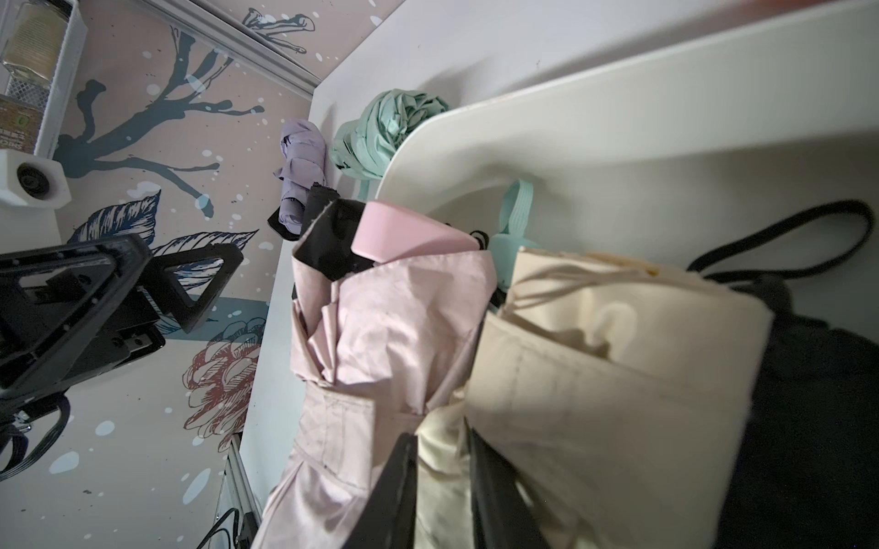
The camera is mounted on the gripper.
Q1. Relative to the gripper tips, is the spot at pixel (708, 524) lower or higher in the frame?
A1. Lower

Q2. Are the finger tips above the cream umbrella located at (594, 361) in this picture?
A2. Nope

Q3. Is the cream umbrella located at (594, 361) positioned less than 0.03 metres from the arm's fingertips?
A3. Nope

